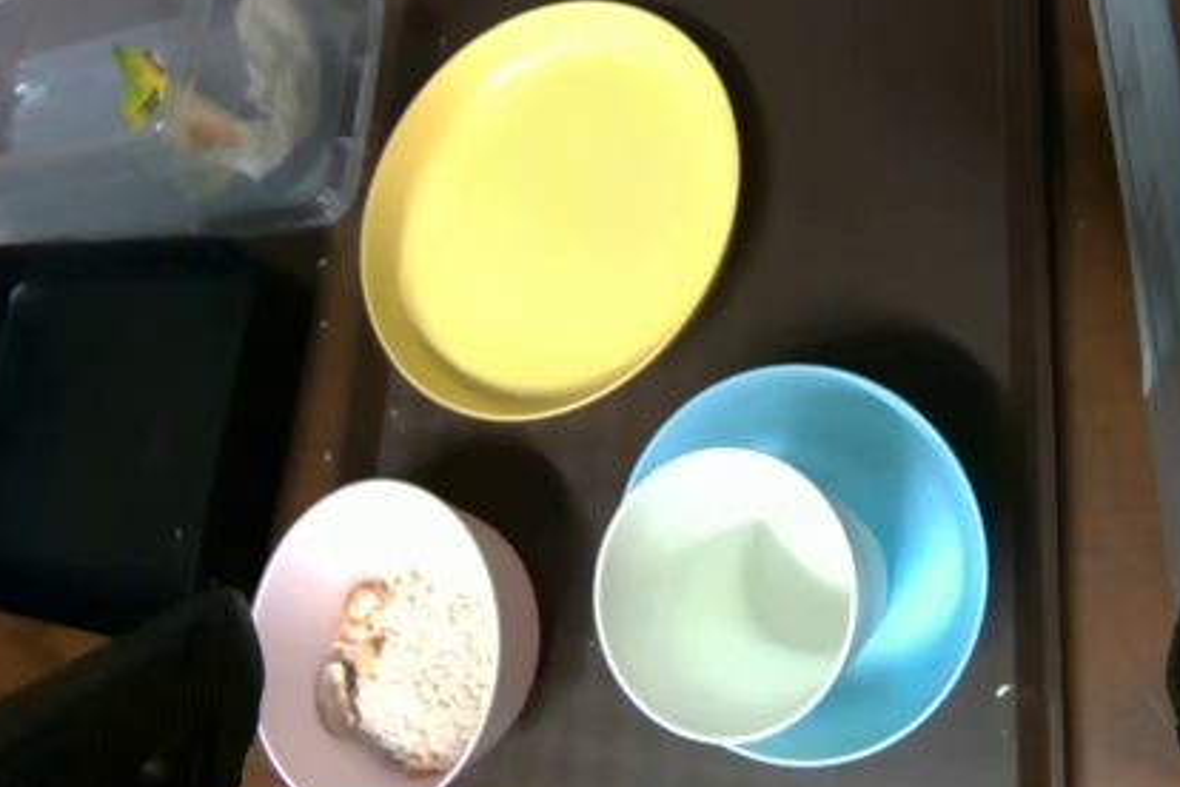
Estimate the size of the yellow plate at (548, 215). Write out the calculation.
Physical size ~ 18.5 cm
Edge pixels: (427, 394), (672, 27)
Size in pixels = sqrt((672 - 427)**2 + (394 - 27)**2) = 441 px
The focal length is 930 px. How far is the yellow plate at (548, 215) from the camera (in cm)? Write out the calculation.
Distance = focal length * physical size / size in pixels = 930 * 18.5 / 441 = 39.0 cm
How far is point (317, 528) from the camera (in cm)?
36.7
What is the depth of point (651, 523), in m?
0.278
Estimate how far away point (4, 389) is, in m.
0.537
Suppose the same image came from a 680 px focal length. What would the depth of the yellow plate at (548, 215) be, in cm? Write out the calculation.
Distance = focal length * physical size / size in pixels = 680 * 18.5 / 441 = 28.5 cm
